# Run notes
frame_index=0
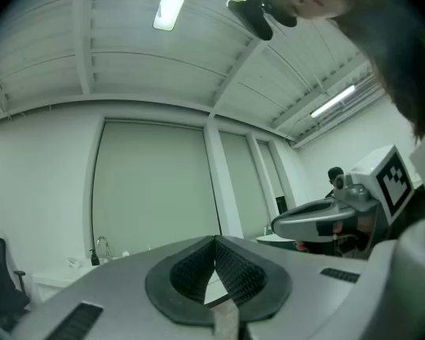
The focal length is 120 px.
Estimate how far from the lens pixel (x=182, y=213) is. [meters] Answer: 1.34 m
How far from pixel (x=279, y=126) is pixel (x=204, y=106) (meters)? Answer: 1.88 m
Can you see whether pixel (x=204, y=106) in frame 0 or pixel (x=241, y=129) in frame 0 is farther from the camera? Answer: pixel (x=241, y=129) in frame 0
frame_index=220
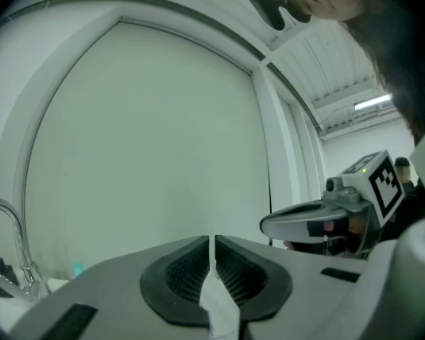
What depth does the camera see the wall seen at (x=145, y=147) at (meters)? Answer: 0.49 m
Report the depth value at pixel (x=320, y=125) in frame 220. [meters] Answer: 2.47 m
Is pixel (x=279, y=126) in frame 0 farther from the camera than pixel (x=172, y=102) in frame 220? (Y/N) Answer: Y
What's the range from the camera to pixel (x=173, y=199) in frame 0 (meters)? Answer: 1.36 m
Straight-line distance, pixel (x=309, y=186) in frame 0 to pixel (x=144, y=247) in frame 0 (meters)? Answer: 4.30 m
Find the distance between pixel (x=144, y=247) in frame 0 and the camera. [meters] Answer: 0.99 m
